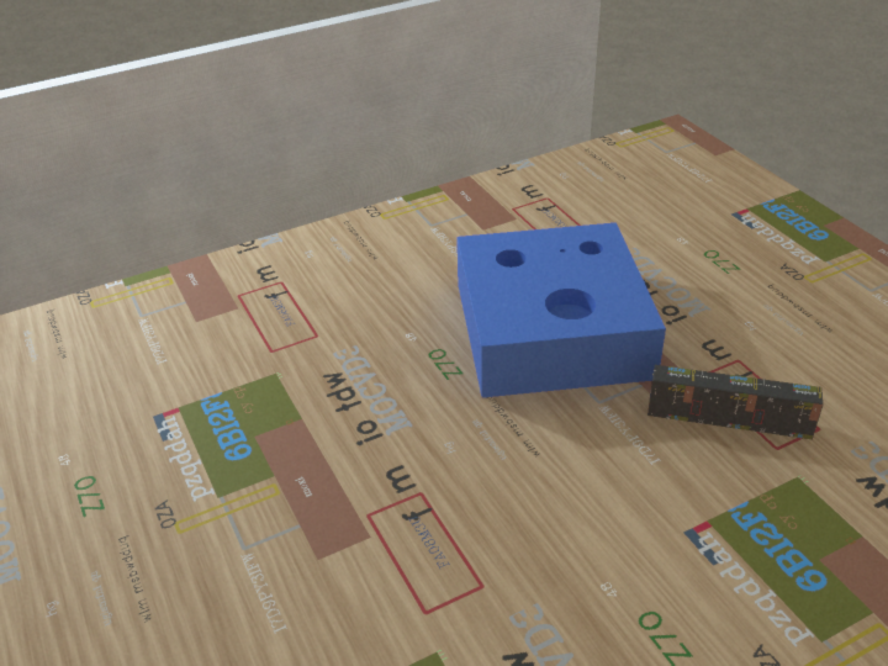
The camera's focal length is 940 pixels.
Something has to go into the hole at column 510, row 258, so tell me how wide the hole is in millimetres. 30
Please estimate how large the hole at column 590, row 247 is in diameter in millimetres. 24
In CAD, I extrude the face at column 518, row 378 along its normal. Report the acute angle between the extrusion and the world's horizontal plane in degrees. 0
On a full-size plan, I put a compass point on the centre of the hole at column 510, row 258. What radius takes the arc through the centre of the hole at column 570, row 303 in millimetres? 89
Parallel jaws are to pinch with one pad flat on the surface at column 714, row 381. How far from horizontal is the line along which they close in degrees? 89
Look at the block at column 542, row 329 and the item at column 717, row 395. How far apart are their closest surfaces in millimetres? 24
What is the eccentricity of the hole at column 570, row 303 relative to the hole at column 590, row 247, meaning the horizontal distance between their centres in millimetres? 93
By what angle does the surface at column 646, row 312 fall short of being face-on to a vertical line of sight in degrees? 0
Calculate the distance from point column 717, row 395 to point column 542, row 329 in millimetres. 159
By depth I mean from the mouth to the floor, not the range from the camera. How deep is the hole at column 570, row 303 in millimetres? 19
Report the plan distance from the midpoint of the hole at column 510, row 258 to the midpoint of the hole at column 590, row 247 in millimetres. 81
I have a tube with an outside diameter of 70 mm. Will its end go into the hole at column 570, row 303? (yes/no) No
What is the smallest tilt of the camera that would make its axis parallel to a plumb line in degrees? 50
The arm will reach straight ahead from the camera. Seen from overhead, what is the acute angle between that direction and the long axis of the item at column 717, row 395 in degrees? 75
